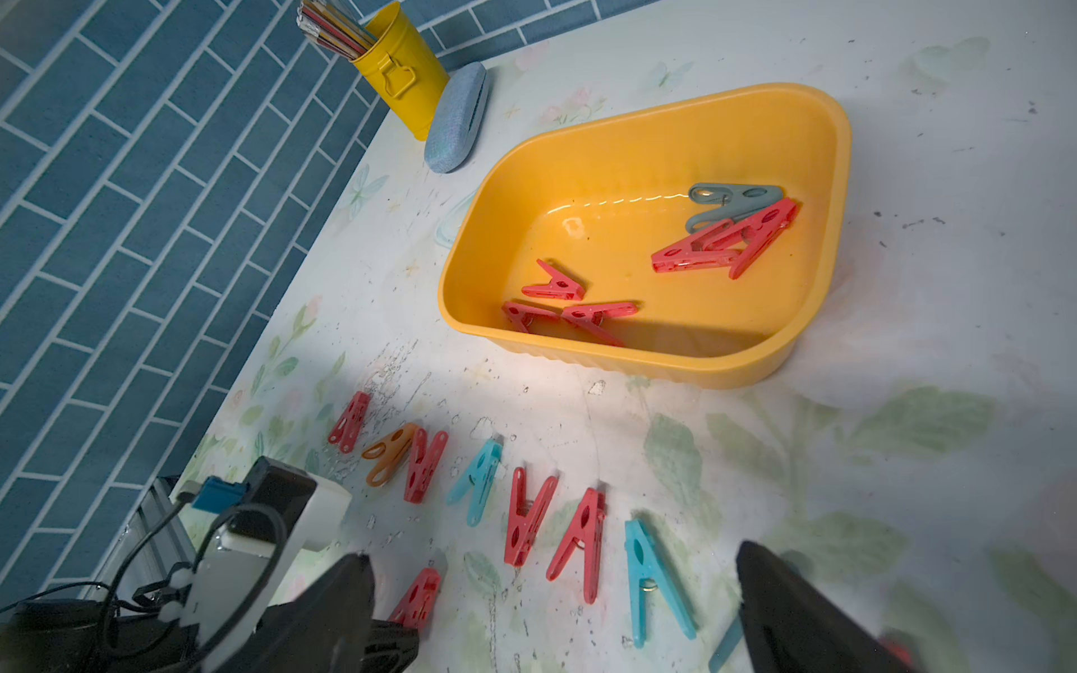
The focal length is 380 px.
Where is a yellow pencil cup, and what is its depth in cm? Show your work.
Location: (401, 68)
Edges: (380, 94), (431, 51)
Size in the image = √((431 - 380)² + (94 - 51)²) = 67 px
Physical size ≈ 8.4 cm
Depth = focal length · physical size / size in the image = 380 · 8.4 / 67 = 47.6 cm
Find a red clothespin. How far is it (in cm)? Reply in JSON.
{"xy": [585, 529], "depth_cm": 22.5}
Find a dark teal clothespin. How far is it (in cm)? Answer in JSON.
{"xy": [645, 562], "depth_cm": 20.4}
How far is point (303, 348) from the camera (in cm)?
50.2
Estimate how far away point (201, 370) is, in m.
0.585
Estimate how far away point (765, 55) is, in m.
0.315
